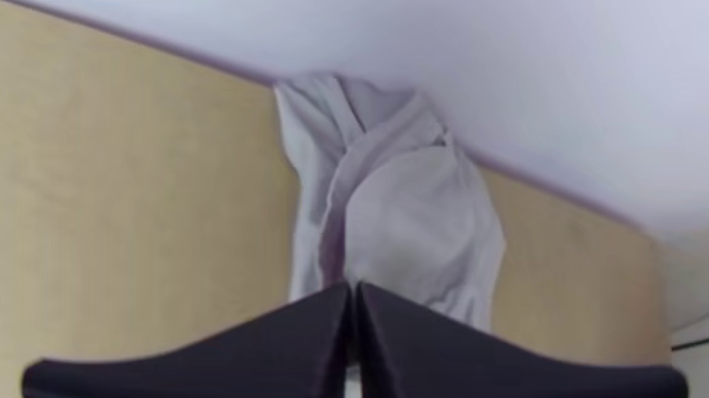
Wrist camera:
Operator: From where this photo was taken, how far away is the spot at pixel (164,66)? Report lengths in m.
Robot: About 0.351 m from the camera.
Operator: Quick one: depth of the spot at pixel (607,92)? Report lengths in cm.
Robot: Somewhere near 43.1 cm.
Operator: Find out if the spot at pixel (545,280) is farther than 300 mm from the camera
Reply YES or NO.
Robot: YES
